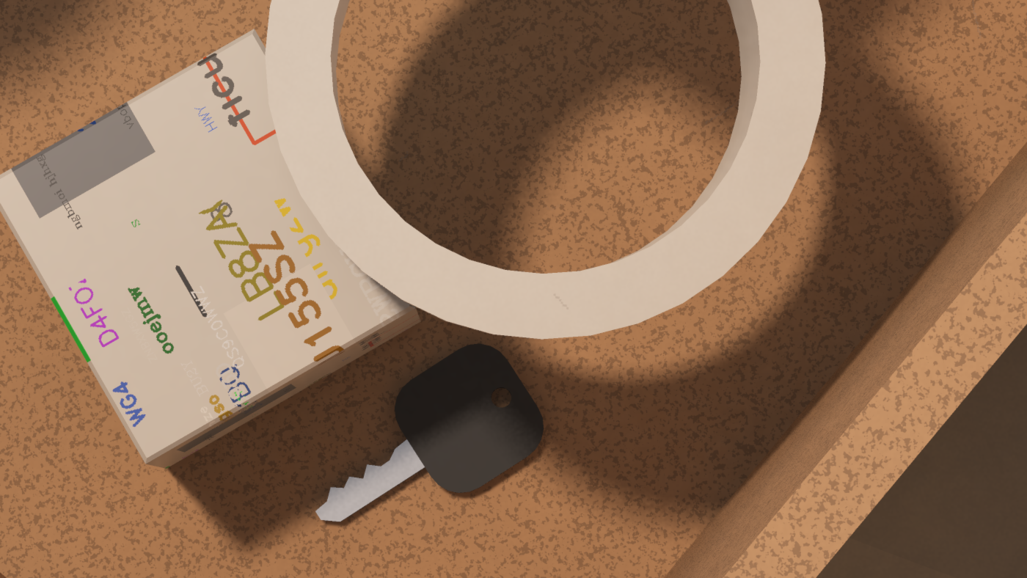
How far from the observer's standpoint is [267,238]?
848 millimetres

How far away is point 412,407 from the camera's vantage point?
0.90 metres

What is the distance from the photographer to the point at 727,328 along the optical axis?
35.47 inches

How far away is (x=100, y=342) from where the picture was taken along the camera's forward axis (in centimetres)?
84.7

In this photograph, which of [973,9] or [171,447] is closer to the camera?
[171,447]

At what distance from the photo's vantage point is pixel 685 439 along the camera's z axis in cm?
90.0

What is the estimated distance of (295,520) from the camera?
899 millimetres

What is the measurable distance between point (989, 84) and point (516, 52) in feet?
0.31

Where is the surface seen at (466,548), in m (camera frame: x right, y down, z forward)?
(-0.009, 0.051, 0.898)

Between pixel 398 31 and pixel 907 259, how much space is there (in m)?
0.11

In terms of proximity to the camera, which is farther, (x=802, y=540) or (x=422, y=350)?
(x=422, y=350)

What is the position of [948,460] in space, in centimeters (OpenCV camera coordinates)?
(8.7, 3.4, 90.2)

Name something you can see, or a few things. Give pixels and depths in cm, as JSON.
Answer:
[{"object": "key", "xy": [451, 430], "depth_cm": 89.6}]

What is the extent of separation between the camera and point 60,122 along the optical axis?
903mm

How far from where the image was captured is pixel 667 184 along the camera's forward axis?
902 mm

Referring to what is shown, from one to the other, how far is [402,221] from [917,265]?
0.14 m

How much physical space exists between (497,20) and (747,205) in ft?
0.39
